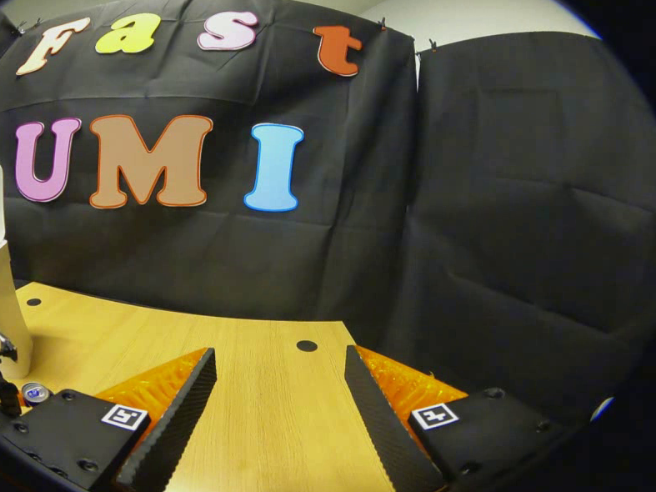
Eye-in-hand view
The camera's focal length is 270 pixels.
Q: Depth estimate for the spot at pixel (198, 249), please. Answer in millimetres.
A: 708 millimeters.
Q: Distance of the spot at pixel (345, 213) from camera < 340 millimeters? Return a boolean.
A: false
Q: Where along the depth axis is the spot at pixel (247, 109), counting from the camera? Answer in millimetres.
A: The camera is 653 millimeters from the spot at pixel (247, 109).
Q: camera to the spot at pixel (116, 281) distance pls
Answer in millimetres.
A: I'd estimate 651 millimeters.
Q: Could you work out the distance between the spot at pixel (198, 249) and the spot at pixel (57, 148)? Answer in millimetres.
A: Roughly 615 millimeters.
